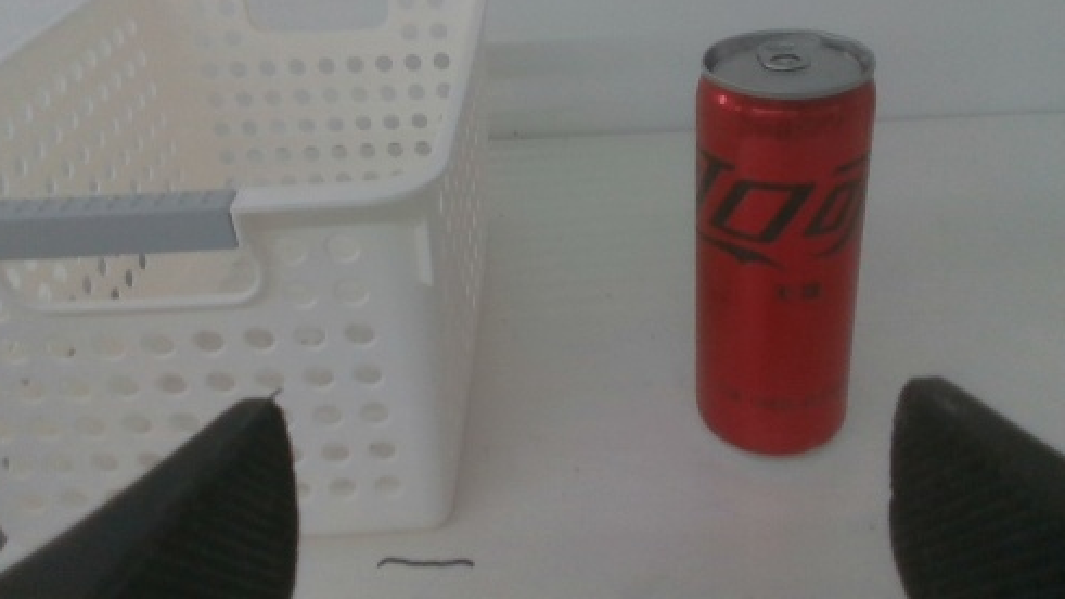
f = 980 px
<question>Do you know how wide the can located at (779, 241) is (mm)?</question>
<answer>53</answer>
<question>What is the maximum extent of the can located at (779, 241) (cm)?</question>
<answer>15.2</answer>
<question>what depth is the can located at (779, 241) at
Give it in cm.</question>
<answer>31.0</answer>
